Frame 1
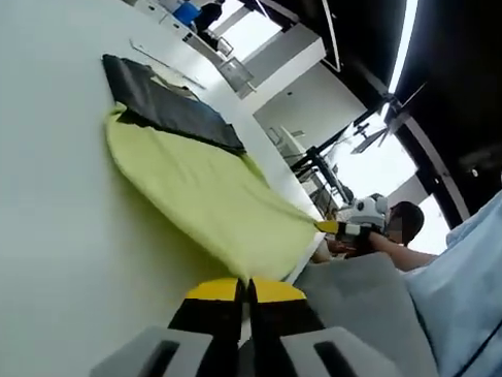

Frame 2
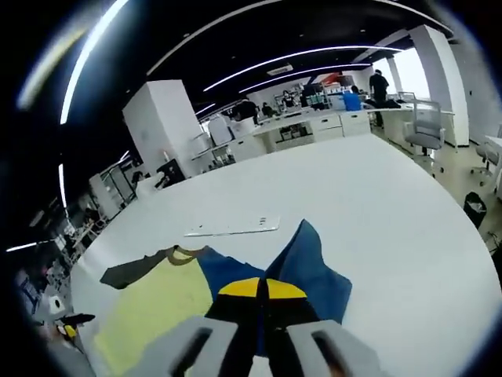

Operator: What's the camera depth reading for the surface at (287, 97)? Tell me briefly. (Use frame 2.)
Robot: Depth: 4.83 metres.
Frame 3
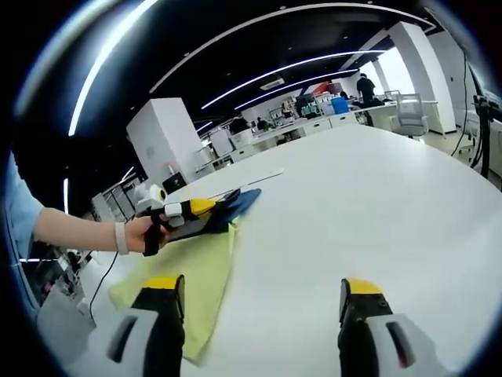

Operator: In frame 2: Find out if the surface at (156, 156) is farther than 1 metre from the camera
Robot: Yes
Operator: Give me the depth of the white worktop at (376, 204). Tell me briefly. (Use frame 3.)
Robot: Somewhere near 0.19 metres.
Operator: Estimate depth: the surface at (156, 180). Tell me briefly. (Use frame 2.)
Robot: Approximately 2.18 metres.
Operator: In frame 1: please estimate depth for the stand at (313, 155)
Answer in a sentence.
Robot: It's 1.14 metres away.
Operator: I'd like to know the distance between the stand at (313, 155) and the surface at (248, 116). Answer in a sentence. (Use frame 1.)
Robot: I get 0.43 metres.
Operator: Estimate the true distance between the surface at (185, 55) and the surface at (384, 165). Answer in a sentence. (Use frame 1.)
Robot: The distance is about 4.62 metres.
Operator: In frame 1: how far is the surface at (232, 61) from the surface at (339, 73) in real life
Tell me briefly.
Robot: Straight line: 3.21 metres.
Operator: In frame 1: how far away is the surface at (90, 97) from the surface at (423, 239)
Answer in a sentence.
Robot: It comes to 5.56 metres.
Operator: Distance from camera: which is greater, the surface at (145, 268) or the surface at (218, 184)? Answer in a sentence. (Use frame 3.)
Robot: The surface at (218, 184) is the more distant one.
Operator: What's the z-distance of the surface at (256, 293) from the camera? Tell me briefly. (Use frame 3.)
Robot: Somewhere near 0.16 metres.
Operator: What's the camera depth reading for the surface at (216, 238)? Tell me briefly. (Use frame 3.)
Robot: Somewhere near 0.29 metres.
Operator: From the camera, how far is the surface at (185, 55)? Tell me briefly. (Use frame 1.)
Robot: Somewhere near 0.73 metres.
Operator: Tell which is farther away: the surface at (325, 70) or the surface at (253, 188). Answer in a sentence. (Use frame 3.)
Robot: The surface at (325, 70) lies farther out.
